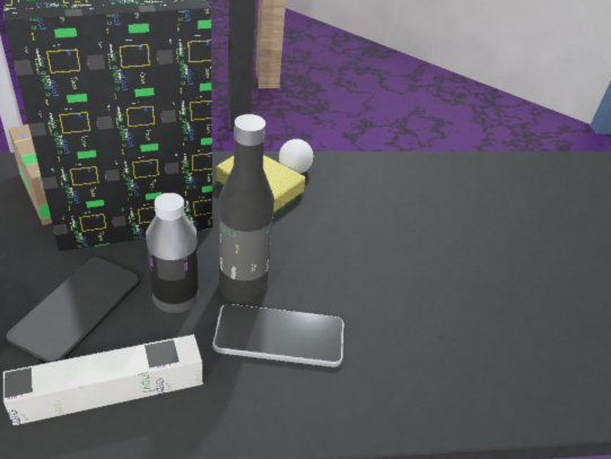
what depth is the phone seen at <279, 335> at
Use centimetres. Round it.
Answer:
About 71 cm.
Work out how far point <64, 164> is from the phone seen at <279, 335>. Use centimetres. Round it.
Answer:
About 31 cm.
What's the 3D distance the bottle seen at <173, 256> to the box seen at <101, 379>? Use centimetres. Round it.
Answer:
About 15 cm.
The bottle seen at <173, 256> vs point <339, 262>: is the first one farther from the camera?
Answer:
No.
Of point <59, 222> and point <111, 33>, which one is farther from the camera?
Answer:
Point <59, 222>.
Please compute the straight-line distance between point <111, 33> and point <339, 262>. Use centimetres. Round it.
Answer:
About 39 cm.
